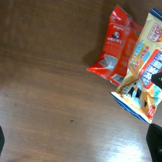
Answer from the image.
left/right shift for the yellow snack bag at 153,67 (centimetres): 17 right
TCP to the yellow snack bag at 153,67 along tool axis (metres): 0.23
